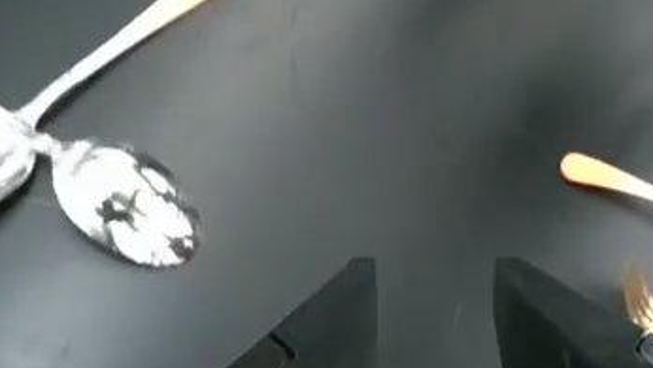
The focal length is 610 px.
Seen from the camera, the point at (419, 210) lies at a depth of 12.3 inches.
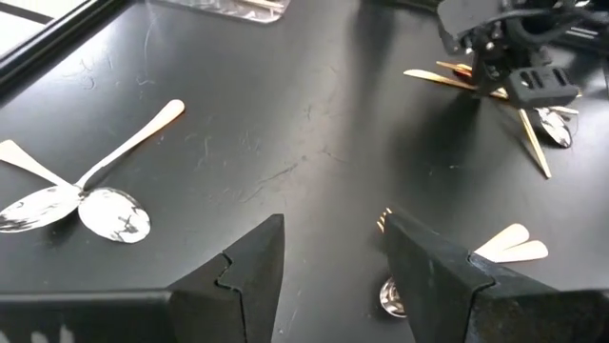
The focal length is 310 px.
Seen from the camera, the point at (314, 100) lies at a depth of 15.1 inches.
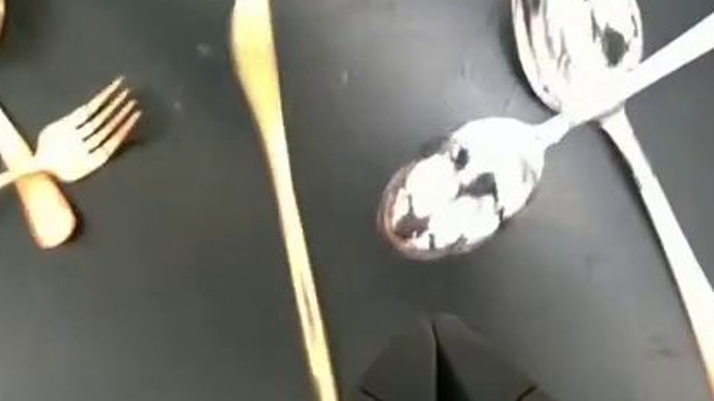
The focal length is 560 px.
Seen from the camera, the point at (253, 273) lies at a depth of 8.9 inches.
